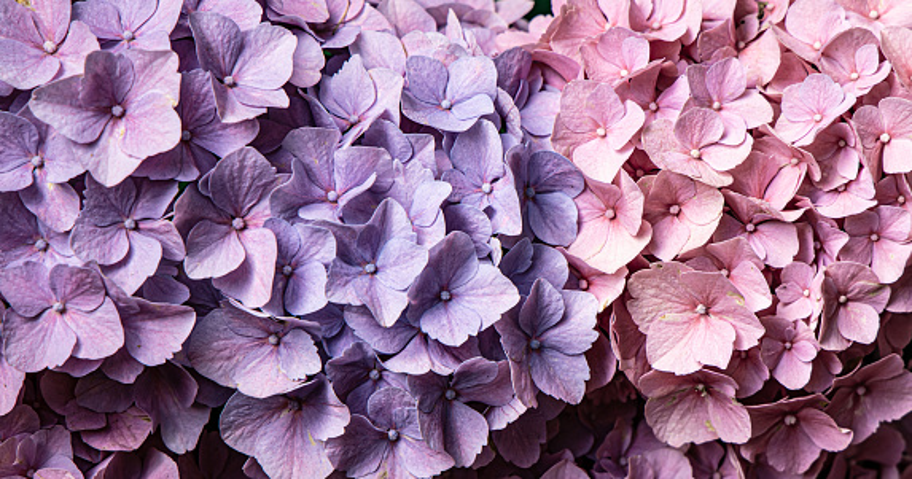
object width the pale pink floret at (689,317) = 4.0 cm
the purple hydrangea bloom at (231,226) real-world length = 3.9 cm
